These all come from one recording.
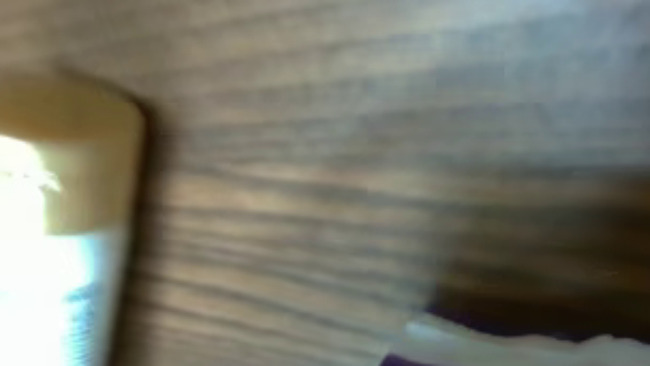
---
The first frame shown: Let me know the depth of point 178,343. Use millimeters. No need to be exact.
208 mm
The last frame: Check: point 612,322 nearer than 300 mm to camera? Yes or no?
yes
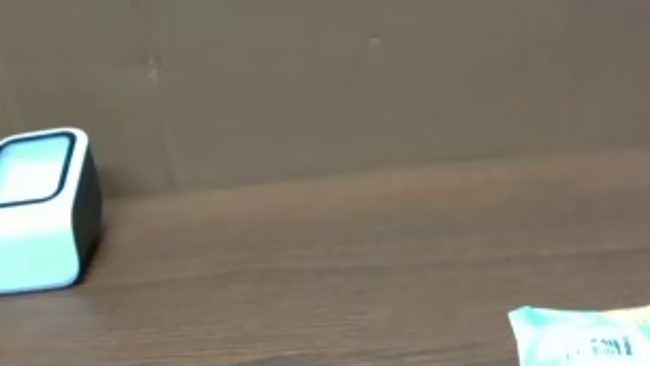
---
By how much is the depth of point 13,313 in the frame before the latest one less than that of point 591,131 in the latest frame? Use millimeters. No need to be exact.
454 mm
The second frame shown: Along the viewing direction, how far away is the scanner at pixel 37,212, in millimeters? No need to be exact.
488 mm
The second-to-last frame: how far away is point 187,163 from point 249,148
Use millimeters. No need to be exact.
21 mm
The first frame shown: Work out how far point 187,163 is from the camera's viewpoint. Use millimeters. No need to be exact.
189 mm
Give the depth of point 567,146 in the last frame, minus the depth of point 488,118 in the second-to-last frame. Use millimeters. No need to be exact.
472 mm
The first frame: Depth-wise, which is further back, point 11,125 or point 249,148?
point 249,148
